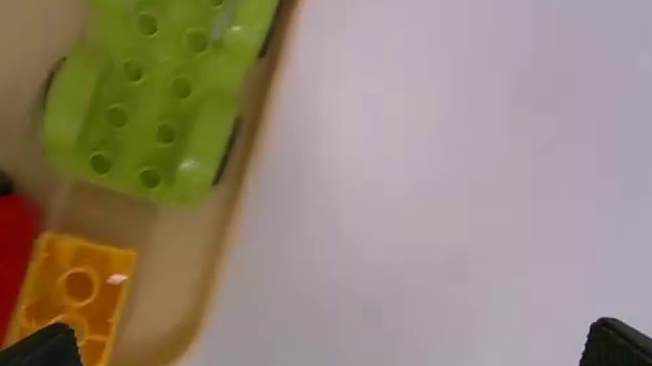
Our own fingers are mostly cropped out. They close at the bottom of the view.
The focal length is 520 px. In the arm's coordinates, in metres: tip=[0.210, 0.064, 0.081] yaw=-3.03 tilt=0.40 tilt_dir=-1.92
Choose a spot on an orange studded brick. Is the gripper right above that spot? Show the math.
Orange studded brick: pixel (72, 297)
Where the gripper would land: (278, 217)
Offset right in the image ≈ -0.073 m
Offset up in the image ≈ -0.019 m
Image right, in the arm's axes = (cos(yaw), sin(yaw)) = (cos(-3.03), sin(-3.03)) = (-0.994, -0.111)
Image up, in the arm's axes = (-sin(yaw), cos(yaw)) = (0.111, -0.994)
Move = offset right × image right + offset up × image up = -0.073 × (-0.994, -0.111) + (-0.019) × (0.111, -0.994) = (0.070, 0.027) m
Goal = tip + move = (0.210, 0.064) + (0.070, 0.027) = (0.280, 0.091) m
Length of the move = √(0.070² + 0.027²) = 0.075 m
Lined up (within 0.02 m)? 0.075 ≥ 0.02, so no
